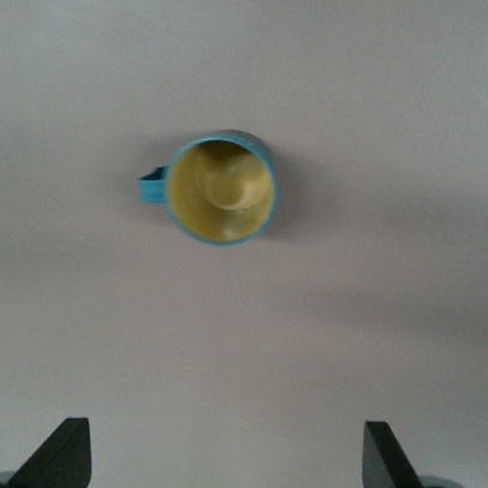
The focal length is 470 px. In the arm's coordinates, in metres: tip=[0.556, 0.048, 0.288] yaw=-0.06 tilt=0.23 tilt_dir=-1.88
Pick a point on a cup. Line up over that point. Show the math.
Cup: at (216, 188)
Going straight down, the gripper lands at: (264, 221)
Error right in the picture ≈ -0.043 m
Error up in the picture ≈ 0.032 m
Picture right, in the arm's axes = (cos(yaw), sin(yaw)) = (cos(-0.06), sin(-0.06)) = (0.998, -0.060)
Picture up, in the arm's axes = (-sin(yaw), cos(yaw)) = (0.060, 0.998)
Move = error right × picture right + error up × picture up = -0.043 × (0.998, -0.060) + 0.032 × (0.060, 0.998) = (-0.041, 0.035) m
New position = tip + move = (0.556, 0.048) + (-0.041, 0.035) = (0.515, 0.083) m
Distance to move = √((-0.041)² + 0.035²) = 0.054 m
Lined up before moving (within 0.02 m)? 0.054 ≥ 0.02, so no
